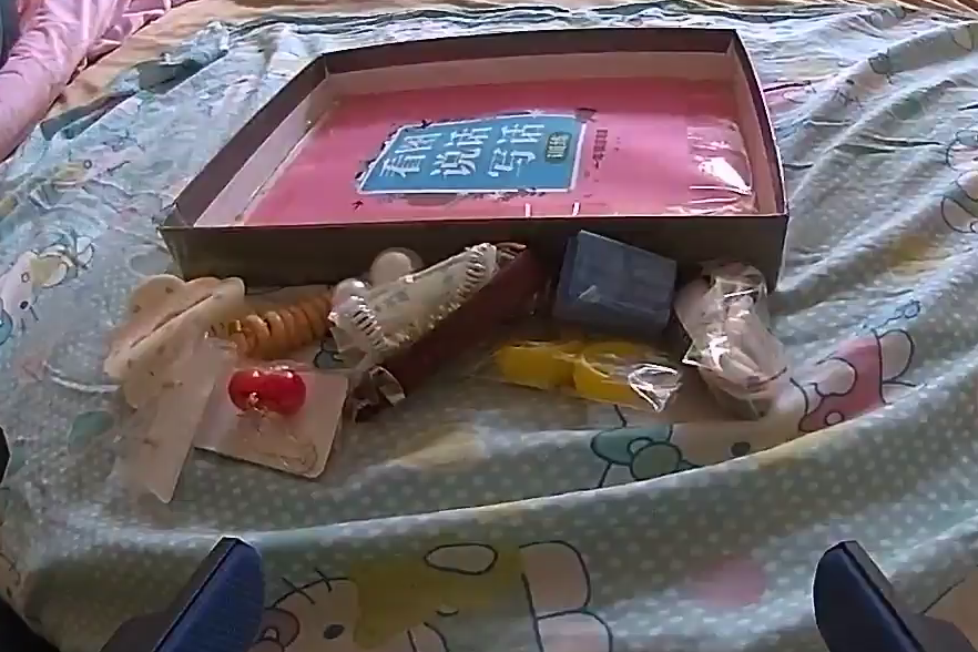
What does the small blue cube-shaped box measure across?

4 cm

